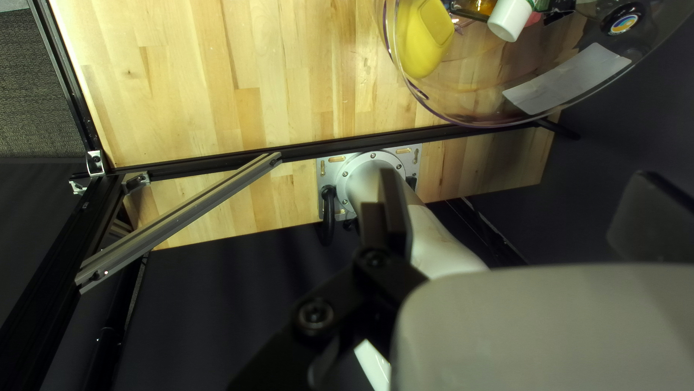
> Depth check: is the surface at (264,74) in front of the surface at (643,277) from the camera's point of view? (yes/no)
No.
> Estimate the distance between the camera and the black rail at pixel (217,164). No need to be exact.
Roughly 0.57 m.
> From the camera, how far is the surface at (157,185)? No need to be exact.
Roughly 0.57 m.
> Range to the surface at (289,253)? No need to be exact.
Roughly 0.94 m.
> Can you estimate how far the black rail at pixel (217,164) is from the surface at (375,92)? No need to be exact.
Roughly 0.26 m.
> For this image, is the camera closer to the surface at (375,92) or not, when compared with the surface at (557,173)? (yes/no)
Yes.
> Can you tell how far the surface at (587,295) is from the camera? No need to be exact.
Roughly 0.07 m.
> Can you estimate how far the surface at (587,295) is from the surface at (157,185)? No need to be exact.
Roughly 0.60 m.
